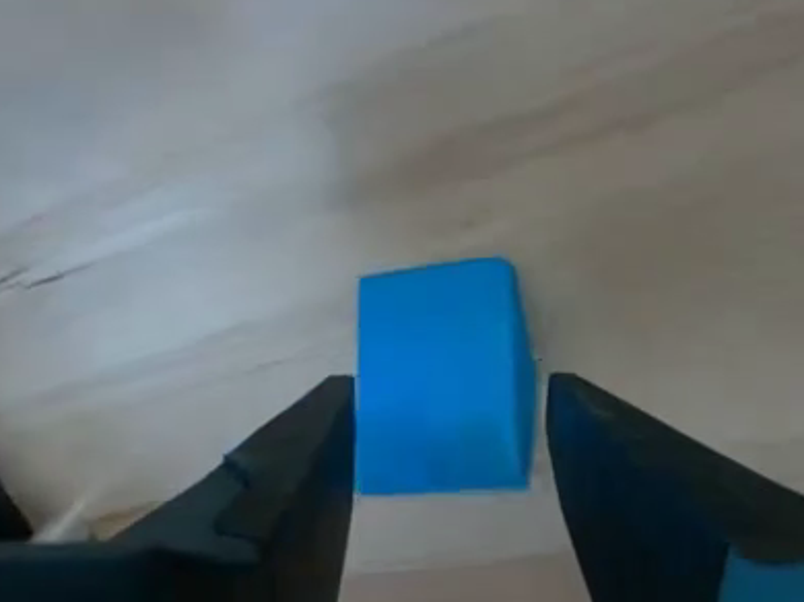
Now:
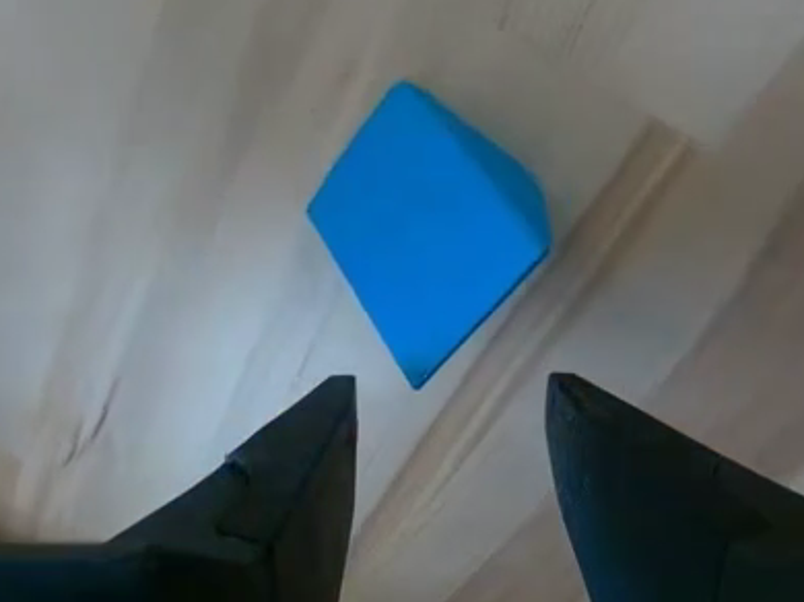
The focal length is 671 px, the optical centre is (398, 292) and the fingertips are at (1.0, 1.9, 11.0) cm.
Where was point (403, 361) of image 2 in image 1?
[364, 470]
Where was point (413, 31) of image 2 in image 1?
[546, 237]
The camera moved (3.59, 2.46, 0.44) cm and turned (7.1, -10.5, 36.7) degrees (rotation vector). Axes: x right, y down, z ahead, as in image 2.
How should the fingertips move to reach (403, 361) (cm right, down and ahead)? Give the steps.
Same point in image 1: (364, 470)
Lens distortion: small
With the camera's turn undone = (364, 470) rotated by (-7.1, 10.5, -36.7) degrees = (629, 506)
Shift in x = 629 − 403 = 226 px
Pixels from centre = 629 − 398 = 231 px
Depth = (focal length × move right − pixels from centre × move ahead) / shift = (671 × 3.59 − 231 × 0.44) / 226 = (2408.89 − 101.64) / 226 = 2307.25 / 226 = 10.2 cm
Right of the camera = (x − centre x) × depth / focal length = (403 − 398) × 10.2 / 671 = 0.1 cm
Down from the camera = (y − centre y) × depth / focal length = (361 − 292) × 10.2 / 671 = 1.0 cm
Offset = (right, down, depth) − fingertips = (0.1, 1.0, 10.2) − (1.0, 1.9, 11.0) = (-0.9, -0.9, -0.8) cm
If I closed now, would that point be between the fingertips? maybe
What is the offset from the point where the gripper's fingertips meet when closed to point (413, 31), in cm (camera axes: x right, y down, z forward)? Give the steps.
Same point in image 1: (546, 237)
Lens distortion: small
With the camera's turn undone = (546, 237) rotated by (-7.1, 10.5, -36.7) degrees = (631, 194)
Shift in x = 631 − 413 = 218 px
Pixels from centre = 631 − 398 = 233 px
Depth = (focal length × move right − pixels from centre × move ahead) / shift = (671 × 3.59 − 233 × 0.44) / 218 = (2408.89 − 102.52) / 218 = 2306.37 / 218 = 10.6 cm
Right of the camera = (x − centre x) × depth / focal length = (413 − 398) × 10.6 / 671 = 0.2 cm
Down from the camera = (y − centre y) × depth / focal length = (31 − 292) × 10.6 / 671 = -4.1 cm
Offset = (right, down, depth) − fingertips = (0.2, -4.1, 10.6) − (1.0, 1.9, 11.0) = (-0.8, -6.0, -0.4) cm
If I closed now, would that point be between the fingertips? no
